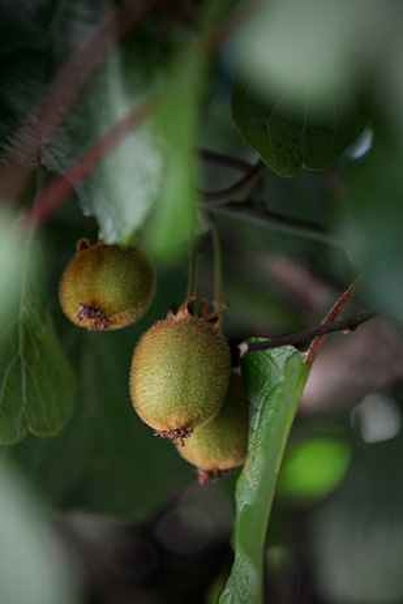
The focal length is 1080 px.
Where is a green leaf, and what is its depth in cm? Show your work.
Location: (295, 127)
Opposite edges: (232, 115), (356, 137)
Size in pixels = sqrt((356 - 232)^2 + (137 - 115)^2) = 126 px
Actual size ≈ 5.4 cm
Distance from the camera = focal length * actual size / size in pixels = 1080 * 5.4 / 126 = 46.3 cm
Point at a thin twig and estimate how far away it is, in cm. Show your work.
Location: (309, 333)
Opposite edges: (240, 351), (378, 315)
Size in pixels = sqrt((378 - 240)^2 + (351 - 315)^2) = 143 px
Actual size ≈ 6.1 cm
Distance from the camera = focal length * actual size / size in pixels = 1080 * 6.1 / 143 = 46.1 cm
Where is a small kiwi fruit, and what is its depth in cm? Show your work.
Location: (180, 372)
Opposite edges: (164, 437), (194, 298)
Size in pixels = sqrt((194 - 164)^2 + (437 - 298)^2) = 142 px
Actual size ≈ 6.3 cm
Distance from the camera = focal length * actual size / size in pixels = 1080 * 6.3 / 142 = 47.9 cm
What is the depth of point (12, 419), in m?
0.535
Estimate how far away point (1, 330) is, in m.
0.537
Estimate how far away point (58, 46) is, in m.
0.458
